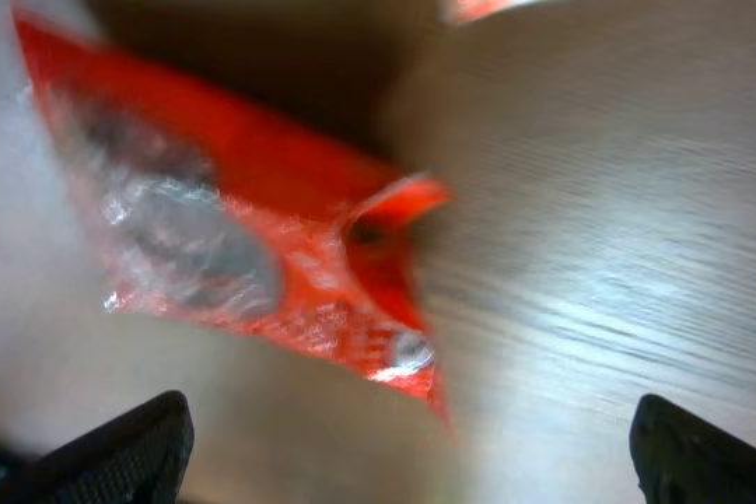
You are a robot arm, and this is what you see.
I'm teleoperating. How do I nudge the gripper in its own frame to get to the packet at column 231, row 240? In centimeters, please. The move is 4.8 cm to the left, 2.2 cm up and 4.1 cm forward.
